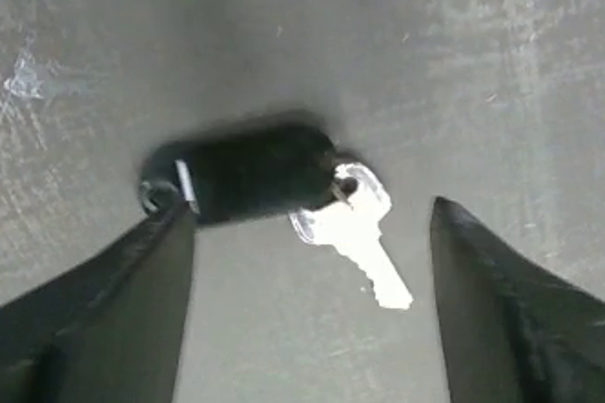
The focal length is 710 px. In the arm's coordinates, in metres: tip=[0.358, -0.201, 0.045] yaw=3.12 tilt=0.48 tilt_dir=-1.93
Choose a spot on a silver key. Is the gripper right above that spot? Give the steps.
Silver key: at (345, 225)
Where the gripper would land: (294, 169)
Gap right in the image ≈ 0.014 m
Gap up in the image ≈ -0.022 m
Image right, in the arm's axes = (cos(yaw), sin(yaw)) = (cos(3.12), sin(3.12)) = (-1.000, 0.022)
Image up, in the arm's axes = (-sin(yaw), cos(yaw)) = (-0.022, -1.000)
Move = gap right × image right + gap up × image up = 0.014 × (-1.000, 0.022) + (-0.022) × (-0.022, -1.000) = (-0.014, 0.022) m
Goal = tip + move = (0.358, -0.201) + (-0.014, 0.022) = (0.344, -0.179) m
Length of the move = √((-0.014)² + 0.022²) = 0.026 m
Lined up (within 0.02 m)? 0.026 ≥ 0.02, so no
